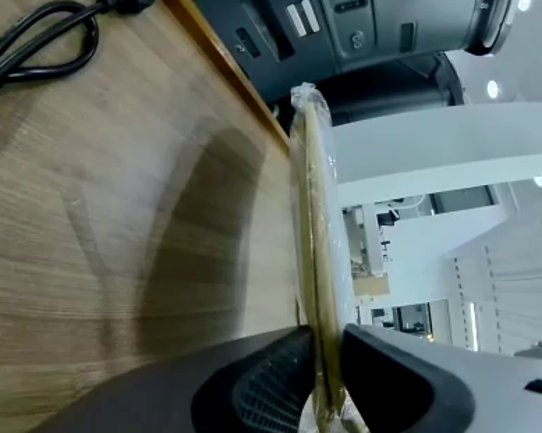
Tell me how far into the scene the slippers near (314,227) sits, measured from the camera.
107 millimetres
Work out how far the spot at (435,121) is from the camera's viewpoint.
515 millimetres
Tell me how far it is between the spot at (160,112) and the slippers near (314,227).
127 millimetres
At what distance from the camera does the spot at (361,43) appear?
491 millimetres
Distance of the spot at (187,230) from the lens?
147 millimetres
